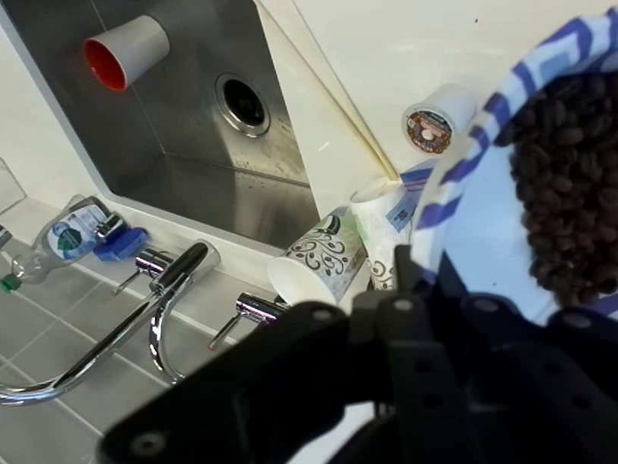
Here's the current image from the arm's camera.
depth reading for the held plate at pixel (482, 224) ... 18.0 cm.
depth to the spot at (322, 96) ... 54.2 cm.
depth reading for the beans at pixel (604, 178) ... 17.9 cm.
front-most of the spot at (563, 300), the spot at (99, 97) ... The spot at (563, 300).
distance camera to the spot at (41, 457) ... 75.1 cm.
